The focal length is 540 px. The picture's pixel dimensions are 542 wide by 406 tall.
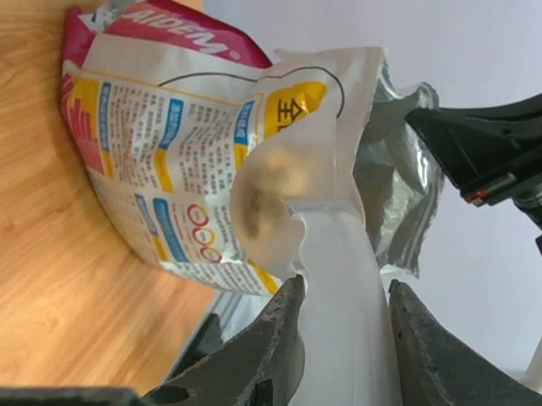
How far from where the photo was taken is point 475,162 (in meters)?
0.434

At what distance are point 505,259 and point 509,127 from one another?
0.498 m

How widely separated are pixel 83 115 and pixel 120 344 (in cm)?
23.3

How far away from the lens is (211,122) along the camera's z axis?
0.390 m

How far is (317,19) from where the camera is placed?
0.774m

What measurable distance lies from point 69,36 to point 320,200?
0.355 metres

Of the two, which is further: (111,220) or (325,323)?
(111,220)

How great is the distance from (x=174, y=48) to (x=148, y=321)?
0.321m

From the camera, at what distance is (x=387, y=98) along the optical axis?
411mm

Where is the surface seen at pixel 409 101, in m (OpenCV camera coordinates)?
(0.112, -0.082, 0.424)

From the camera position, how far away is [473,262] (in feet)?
2.821

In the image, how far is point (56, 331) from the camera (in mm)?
452

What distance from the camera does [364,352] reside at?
117 mm

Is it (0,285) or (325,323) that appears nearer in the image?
(325,323)

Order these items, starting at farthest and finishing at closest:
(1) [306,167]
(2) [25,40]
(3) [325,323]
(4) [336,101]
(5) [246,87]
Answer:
(2) [25,40] → (5) [246,87] → (4) [336,101] → (1) [306,167] → (3) [325,323]

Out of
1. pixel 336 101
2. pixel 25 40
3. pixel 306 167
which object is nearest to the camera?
pixel 306 167

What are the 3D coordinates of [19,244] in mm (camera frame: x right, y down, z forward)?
(-179, 31, 415)

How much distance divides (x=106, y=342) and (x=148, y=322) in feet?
0.256

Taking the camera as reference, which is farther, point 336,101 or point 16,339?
point 16,339

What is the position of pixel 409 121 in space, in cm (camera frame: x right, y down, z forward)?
(11.6, -6.8, 43.7)

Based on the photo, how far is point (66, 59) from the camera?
0.450 metres

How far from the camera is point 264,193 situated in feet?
0.613

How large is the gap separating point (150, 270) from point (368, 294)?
1.615 feet
